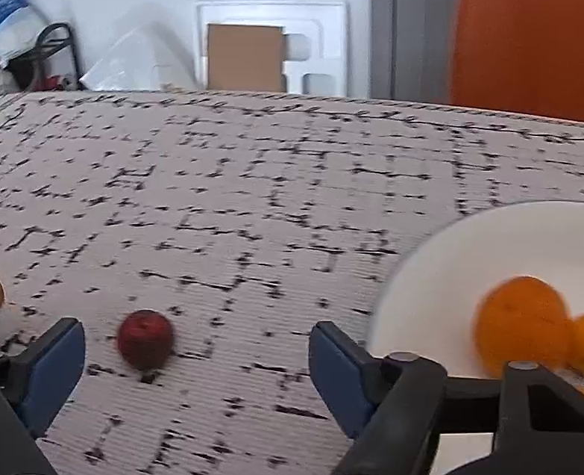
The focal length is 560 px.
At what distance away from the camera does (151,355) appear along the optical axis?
0.732 ft

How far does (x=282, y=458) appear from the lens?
19.4 cm

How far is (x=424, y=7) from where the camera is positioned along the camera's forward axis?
1487mm

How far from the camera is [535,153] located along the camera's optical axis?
1.220 ft

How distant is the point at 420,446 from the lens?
0.07 metres

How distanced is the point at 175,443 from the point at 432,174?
0.749ft

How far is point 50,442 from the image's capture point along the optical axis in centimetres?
19.4

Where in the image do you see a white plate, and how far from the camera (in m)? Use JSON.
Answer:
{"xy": [426, 293], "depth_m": 0.221}

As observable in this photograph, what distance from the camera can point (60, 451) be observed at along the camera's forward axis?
0.19 metres

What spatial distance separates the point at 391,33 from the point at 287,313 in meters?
1.48

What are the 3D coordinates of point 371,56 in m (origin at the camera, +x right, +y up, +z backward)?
(0.250, 0.536, -1.610)

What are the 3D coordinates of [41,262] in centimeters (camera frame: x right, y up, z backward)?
(-13.4, -1.5, -27.9)

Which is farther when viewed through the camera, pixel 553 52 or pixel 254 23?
pixel 254 23

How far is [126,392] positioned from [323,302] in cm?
9.7

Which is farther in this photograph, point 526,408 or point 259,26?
point 259,26

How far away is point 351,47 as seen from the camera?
5.288ft

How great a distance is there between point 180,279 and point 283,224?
69mm

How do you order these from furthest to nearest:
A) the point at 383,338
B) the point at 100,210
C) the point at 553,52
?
the point at 553,52, the point at 100,210, the point at 383,338
